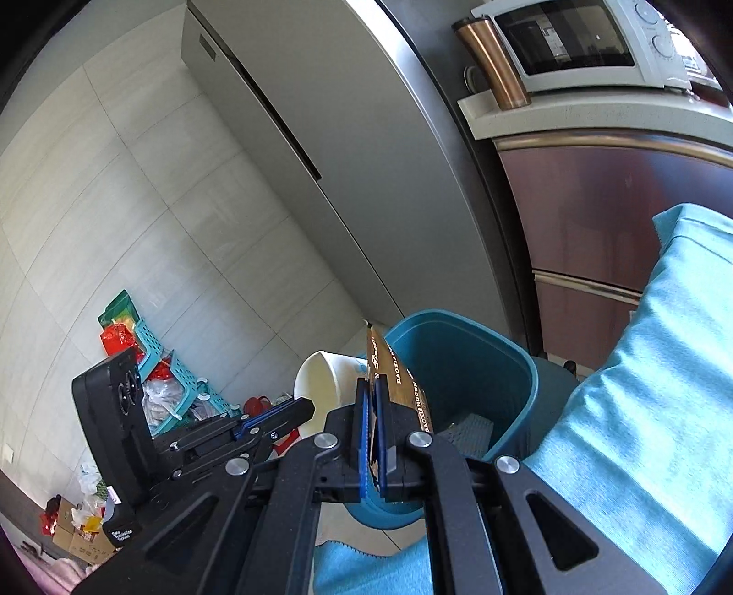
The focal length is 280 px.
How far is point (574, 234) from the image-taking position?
43.0cm

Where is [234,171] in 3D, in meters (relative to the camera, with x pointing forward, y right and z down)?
(1.026, -0.592, -0.647)

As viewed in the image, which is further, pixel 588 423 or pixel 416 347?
pixel 416 347

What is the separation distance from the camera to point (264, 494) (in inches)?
2.48

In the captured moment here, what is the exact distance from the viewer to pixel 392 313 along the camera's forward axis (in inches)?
47.92

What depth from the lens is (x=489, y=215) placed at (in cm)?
52.7

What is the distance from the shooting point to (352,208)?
2.615 feet

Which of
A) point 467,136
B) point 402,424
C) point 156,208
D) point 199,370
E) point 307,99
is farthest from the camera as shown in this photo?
point 199,370

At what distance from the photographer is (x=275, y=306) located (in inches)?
51.18

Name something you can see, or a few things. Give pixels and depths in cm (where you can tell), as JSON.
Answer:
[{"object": "golden wrapper", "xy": [393, 380]}, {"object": "paper cup", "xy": [320, 380]}, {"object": "blue bin", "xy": [457, 362], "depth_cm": 32.5}]

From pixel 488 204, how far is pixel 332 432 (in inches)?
22.56

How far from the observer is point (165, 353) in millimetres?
982

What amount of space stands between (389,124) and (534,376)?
50.3 cm

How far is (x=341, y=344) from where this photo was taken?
1542 millimetres

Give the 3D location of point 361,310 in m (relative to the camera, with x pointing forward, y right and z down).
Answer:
(1.539, -0.039, -0.037)

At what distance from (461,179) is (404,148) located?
0.421 ft

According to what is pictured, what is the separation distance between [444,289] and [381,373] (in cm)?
69.0

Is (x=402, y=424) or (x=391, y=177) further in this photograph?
(x=391, y=177)
